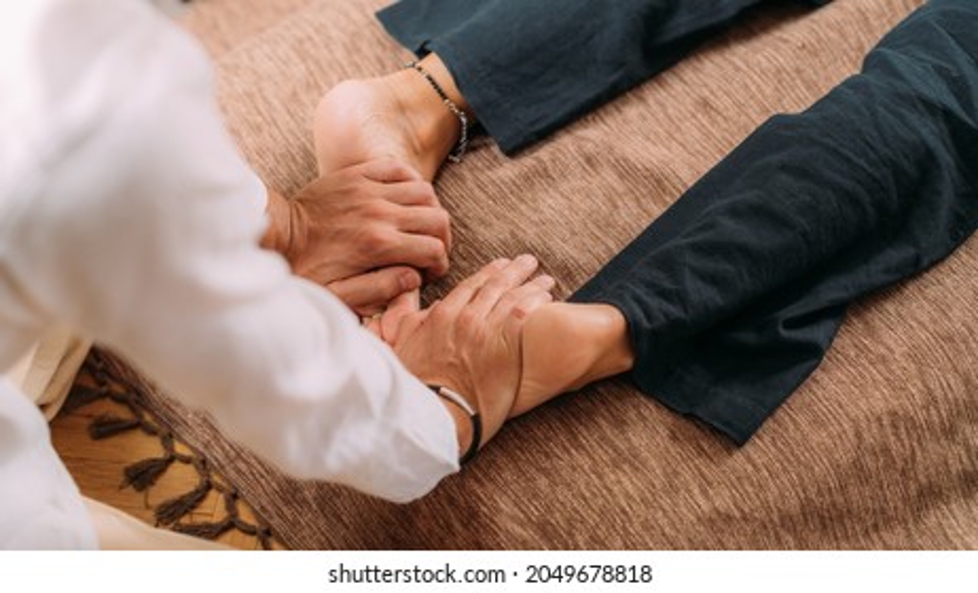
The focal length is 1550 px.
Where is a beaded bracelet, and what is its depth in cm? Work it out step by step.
Pixel: (471, 416)
Endpoints: (443, 386), (477, 452)
Apparent span = √((477 − 443)² + (452 − 386)²) = 74 px
True span ≈ 6.0 cm
Depth = focal length × true span ÷ apparent span = 1550 × 6.0 ÷ 74 = 125.7 cm
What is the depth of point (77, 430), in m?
1.398
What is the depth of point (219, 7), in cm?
177.4
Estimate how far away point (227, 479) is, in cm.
134.3
